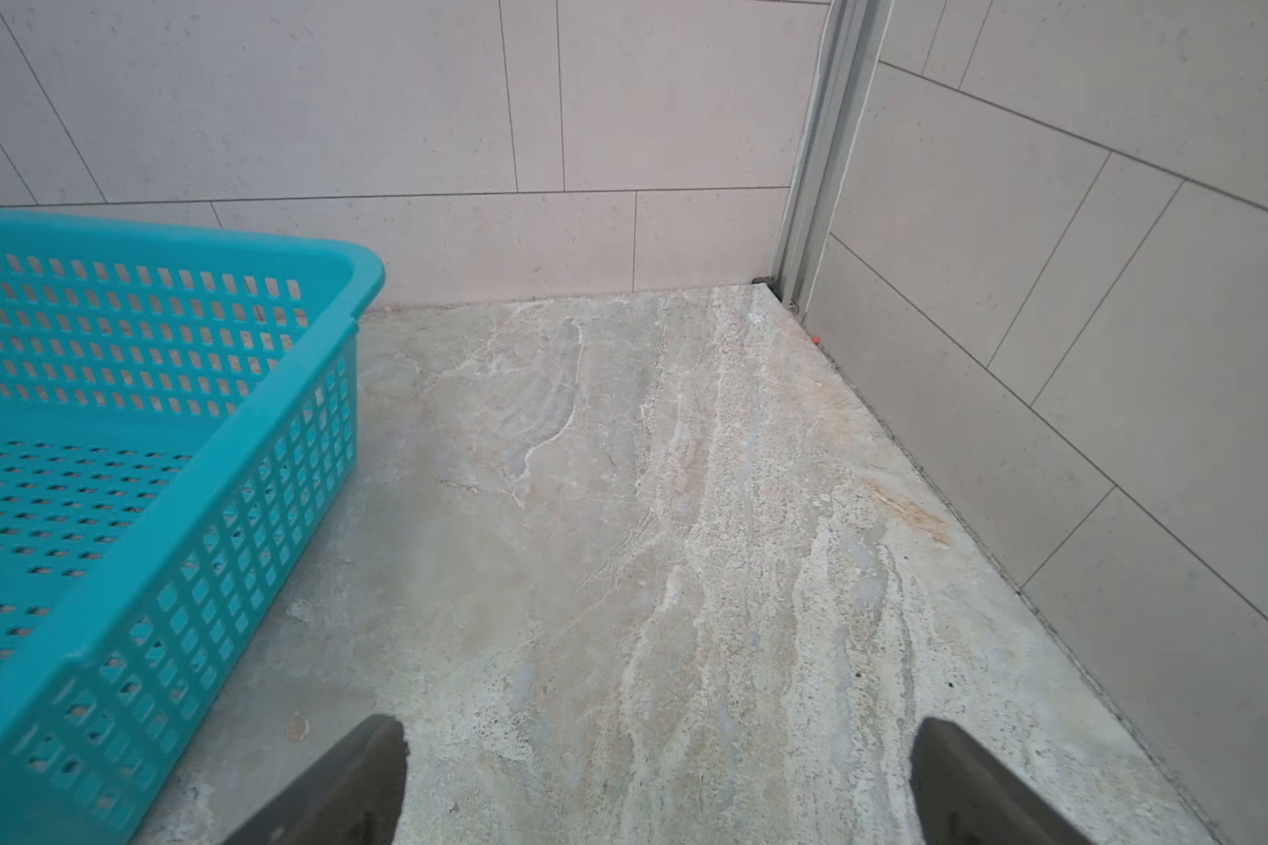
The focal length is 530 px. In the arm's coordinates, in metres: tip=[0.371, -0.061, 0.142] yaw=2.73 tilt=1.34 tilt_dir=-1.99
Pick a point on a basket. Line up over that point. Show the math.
Basket: pixel (140, 358)
Going straight down, the gripper lands: below the image
Offset right in the image ~ -0.291 m
Offset up in the image ~ 0.211 m
Image right, in the arm's axes = (cos(yaw), sin(yaw)) = (cos(2.73), sin(2.73)) = (-0.916, 0.400)
Image up, in the arm's axes = (-sin(yaw), cos(yaw)) = (-0.400, -0.916)
Move = offset right * image right + offset up * image up = -0.291 * (-0.916, 0.400) + 0.211 * (-0.400, -0.916) = (0.182, -0.310) m
Target = tip + move = (0.371, -0.061) + (0.182, -0.310) = (0.553, -0.371) m
Length of the move = sqrt(0.182**2 + (-0.310)**2) = 0.359 m
Lined up to begin with (within 0.02 m)? 0.359 >= 0.02, so no
